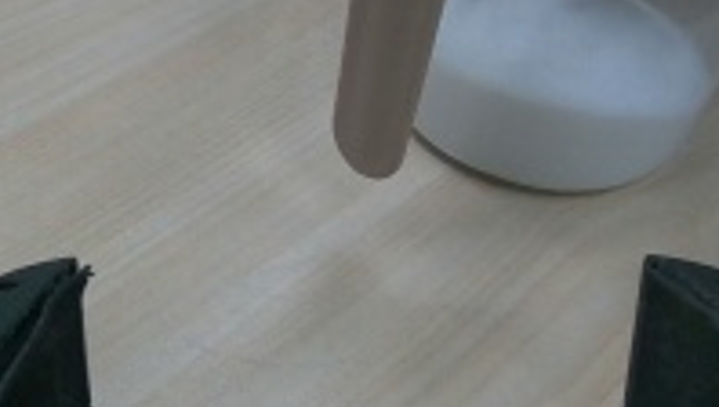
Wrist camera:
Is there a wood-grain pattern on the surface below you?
Yes, the surface has a light wood-grain pattern.
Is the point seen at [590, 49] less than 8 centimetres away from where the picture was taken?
No.
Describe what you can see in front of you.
A pale wood-grain surface fills most of the view, with a white rounded object resting on it at the upper right. A brownish rod with a rounded end comes down from the top edge, in front of the white object. The dark tips of your gripper show at the lower left and lower right.
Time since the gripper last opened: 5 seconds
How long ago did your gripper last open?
My gripper last opened 5 seconds ago.
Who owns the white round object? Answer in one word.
Unknown
